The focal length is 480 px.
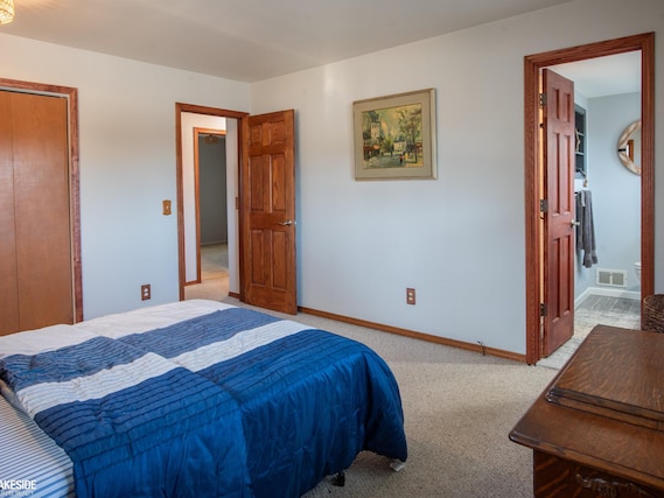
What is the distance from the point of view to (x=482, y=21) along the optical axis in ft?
10.8

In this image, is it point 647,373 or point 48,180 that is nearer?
point 647,373

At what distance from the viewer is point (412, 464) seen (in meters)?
2.15

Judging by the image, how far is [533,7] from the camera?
305 cm

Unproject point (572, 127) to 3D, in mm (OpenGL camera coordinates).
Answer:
(1865, 941, -3727)

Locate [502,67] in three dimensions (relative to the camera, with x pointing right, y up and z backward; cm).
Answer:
(117, 124, -329)

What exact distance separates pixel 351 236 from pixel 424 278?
2.71 ft

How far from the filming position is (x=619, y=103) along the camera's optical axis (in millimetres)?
5344

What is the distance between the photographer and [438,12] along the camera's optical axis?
310cm

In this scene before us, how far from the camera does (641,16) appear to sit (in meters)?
2.73

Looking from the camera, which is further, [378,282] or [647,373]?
[378,282]

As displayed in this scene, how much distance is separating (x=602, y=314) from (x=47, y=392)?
4759 mm

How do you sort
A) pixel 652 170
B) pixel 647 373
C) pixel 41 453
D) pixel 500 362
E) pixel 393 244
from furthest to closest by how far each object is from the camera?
pixel 393 244 > pixel 500 362 > pixel 652 170 > pixel 41 453 > pixel 647 373

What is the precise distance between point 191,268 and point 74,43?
3317mm

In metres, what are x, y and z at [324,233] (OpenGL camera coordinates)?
(-0.06, 0.14, -4.58)

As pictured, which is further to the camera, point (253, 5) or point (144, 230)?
point (144, 230)

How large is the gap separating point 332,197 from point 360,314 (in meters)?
1.10

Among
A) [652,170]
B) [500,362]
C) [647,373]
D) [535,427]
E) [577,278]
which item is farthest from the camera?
[577,278]

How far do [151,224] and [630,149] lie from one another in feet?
16.7

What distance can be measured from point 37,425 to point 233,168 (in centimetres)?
439

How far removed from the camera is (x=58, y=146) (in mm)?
3802

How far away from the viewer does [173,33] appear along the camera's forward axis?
3483 mm

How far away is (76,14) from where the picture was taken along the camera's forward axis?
313 centimetres
